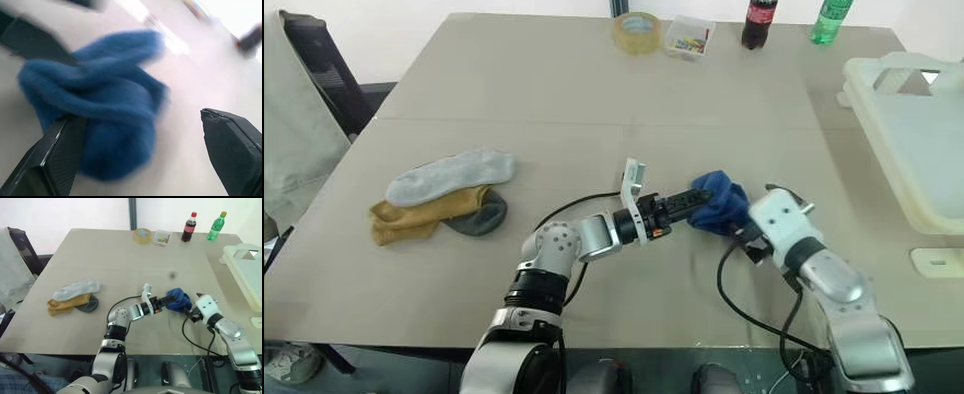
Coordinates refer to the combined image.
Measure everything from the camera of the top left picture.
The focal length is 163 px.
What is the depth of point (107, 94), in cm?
8.6
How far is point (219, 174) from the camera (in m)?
0.077
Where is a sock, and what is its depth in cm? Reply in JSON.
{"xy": [102, 102], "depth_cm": 8.4}
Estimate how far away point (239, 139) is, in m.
0.064
